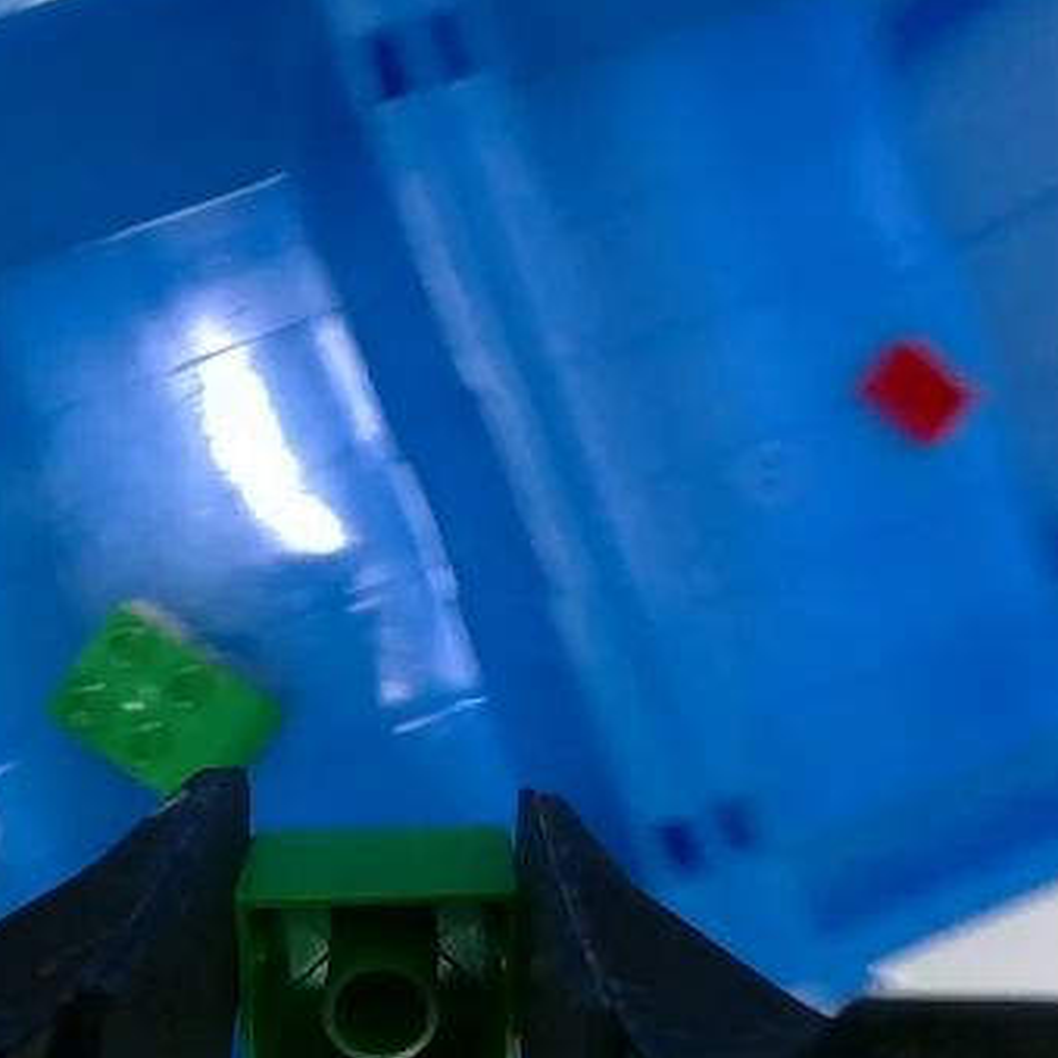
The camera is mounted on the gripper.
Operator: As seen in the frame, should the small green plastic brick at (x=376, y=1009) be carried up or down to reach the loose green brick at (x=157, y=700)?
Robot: up
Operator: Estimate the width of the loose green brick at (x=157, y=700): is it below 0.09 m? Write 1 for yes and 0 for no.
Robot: 1
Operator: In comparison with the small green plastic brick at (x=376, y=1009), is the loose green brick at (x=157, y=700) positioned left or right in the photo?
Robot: left
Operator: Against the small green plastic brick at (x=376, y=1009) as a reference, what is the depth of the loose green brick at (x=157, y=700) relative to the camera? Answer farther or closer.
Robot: farther
